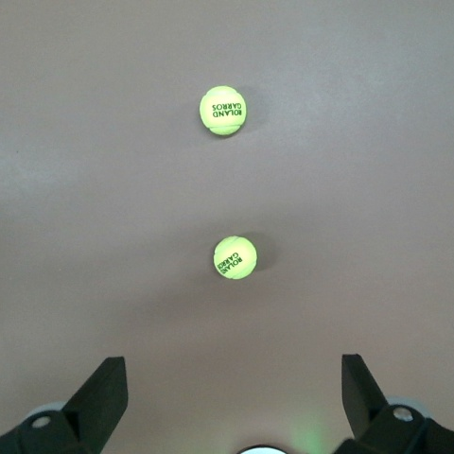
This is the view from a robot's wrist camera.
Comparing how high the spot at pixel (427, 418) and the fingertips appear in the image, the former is lower.
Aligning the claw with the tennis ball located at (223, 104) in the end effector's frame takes 3.4 cm left and 19.1 cm up.
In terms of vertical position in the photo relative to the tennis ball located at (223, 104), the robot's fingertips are further down.
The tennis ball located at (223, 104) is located 41.9 cm from the end effector's fingertips.
